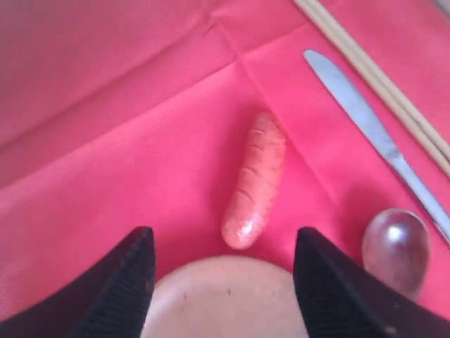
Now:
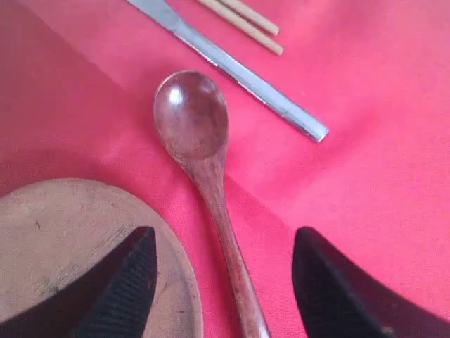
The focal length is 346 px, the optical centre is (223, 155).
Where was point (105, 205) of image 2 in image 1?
[293, 300]
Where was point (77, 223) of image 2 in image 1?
[263, 305]
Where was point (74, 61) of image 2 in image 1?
[292, 157]
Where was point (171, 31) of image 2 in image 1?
[388, 162]
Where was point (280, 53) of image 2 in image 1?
out of view
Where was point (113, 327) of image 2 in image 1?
on the gripper
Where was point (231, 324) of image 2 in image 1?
out of view
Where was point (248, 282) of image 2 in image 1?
out of view
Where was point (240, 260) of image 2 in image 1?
out of view
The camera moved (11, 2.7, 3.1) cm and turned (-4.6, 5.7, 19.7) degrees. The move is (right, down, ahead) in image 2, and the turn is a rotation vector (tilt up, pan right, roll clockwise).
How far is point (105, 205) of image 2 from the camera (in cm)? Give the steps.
Match in image 1: (293, 300)
Lens distortion: small
Without the rotation = (293, 300) rotated by (4.6, -5.7, -19.7) degrees = (295, 242)
Shift in x = 295 - 105 = 190 px
Pixels from centre = 295 - 223 = 72 px
Depth = (focal length · move right - pixels from centre · move ahead) / shift = (346 · 11 - 72 · 3.1) / 190 = (3806 - 223.2) / 190 = 3582.8 / 190 = 18.9 cm
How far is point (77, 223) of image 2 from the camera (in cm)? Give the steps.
Match in image 1: (263, 305)
Lens distortion: small
Without the rotation = (263, 305) rotated by (4.6, -5.7, -19.7) degrees = (270, 256)
Shift in x = 270 - 77 = 193 px
Pixels from centre = 270 - 223 = 47 px
Depth = (focal length · move right - pixels from centre · move ahead) / shift = (346 · 11 - 47 · 3.1) / 193 = (3806 - 145.7) / 193 = 3660.3 / 193 = 19.0 cm
